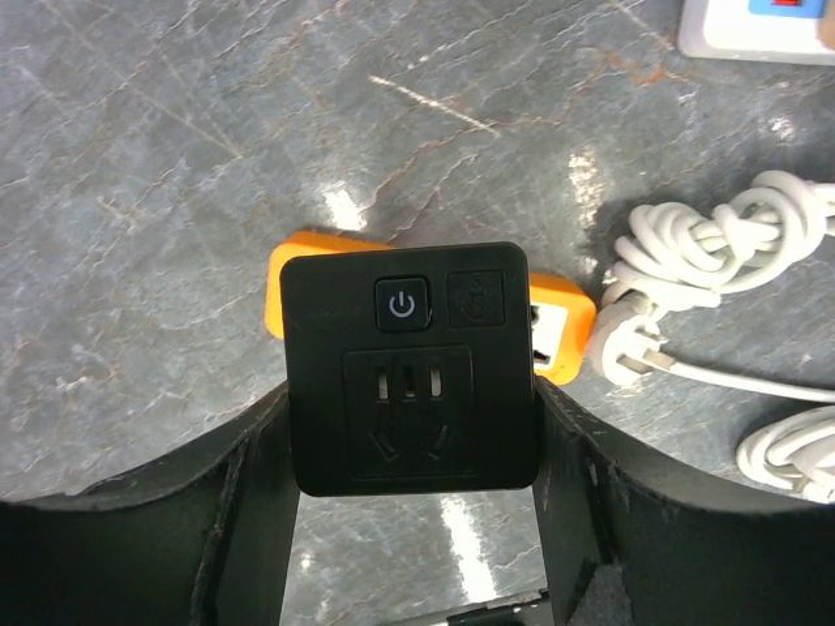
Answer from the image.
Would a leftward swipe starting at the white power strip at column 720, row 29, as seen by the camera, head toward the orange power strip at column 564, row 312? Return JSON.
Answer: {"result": "yes"}
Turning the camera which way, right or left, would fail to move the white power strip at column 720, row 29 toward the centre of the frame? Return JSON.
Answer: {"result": "left"}
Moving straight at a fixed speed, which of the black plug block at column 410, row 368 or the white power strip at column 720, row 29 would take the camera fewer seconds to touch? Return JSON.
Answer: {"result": "the black plug block"}
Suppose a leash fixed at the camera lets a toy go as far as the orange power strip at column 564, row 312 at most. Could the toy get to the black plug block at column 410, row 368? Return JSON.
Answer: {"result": "yes"}
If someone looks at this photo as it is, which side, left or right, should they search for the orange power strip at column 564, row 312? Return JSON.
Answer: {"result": "right"}
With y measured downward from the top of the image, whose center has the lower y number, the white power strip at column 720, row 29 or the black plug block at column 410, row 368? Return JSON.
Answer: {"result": "the white power strip"}
